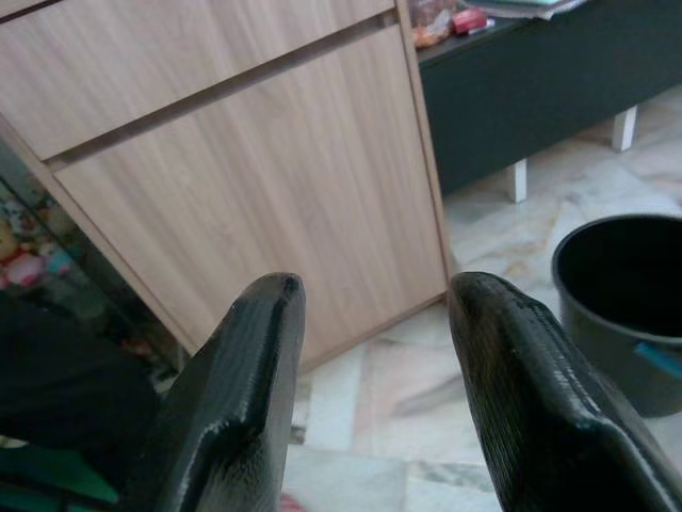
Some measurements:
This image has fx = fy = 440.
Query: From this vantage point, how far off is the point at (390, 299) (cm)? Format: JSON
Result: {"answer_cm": 97.2}
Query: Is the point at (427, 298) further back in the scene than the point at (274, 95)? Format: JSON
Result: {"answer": true}
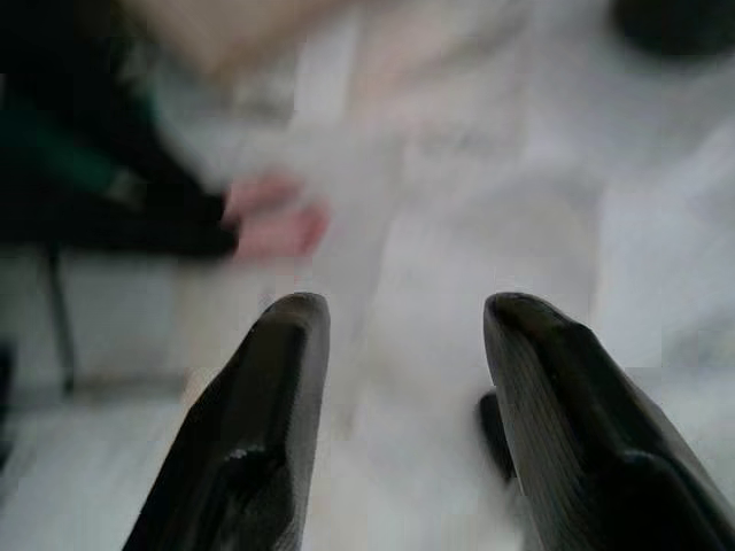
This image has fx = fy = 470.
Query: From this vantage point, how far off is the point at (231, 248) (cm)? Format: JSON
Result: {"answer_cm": 77.9}
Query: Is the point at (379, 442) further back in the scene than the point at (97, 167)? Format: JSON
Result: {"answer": false}
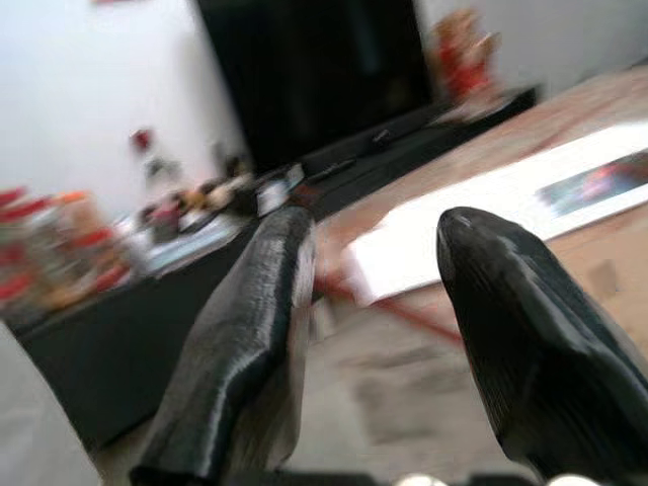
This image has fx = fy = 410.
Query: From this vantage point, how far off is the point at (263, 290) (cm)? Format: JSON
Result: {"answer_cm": 6.2}
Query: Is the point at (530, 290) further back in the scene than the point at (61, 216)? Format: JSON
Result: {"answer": false}
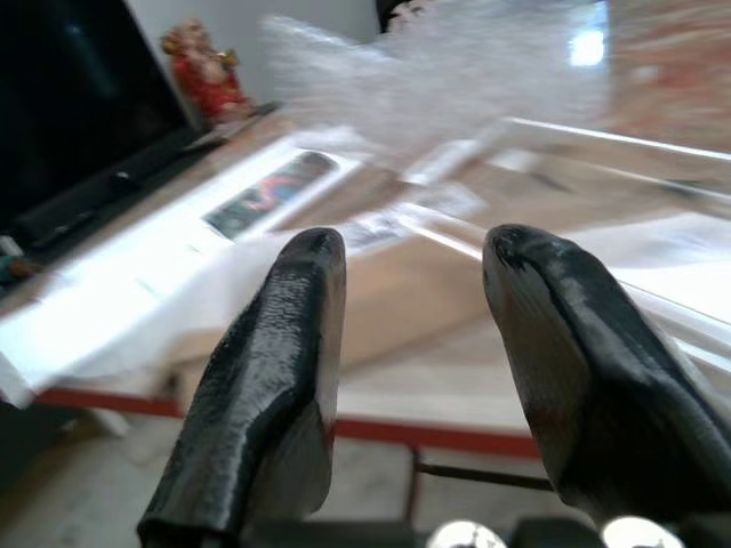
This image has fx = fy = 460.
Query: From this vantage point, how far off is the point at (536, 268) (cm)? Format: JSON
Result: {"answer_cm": 7.2}
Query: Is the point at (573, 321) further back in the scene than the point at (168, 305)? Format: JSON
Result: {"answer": false}
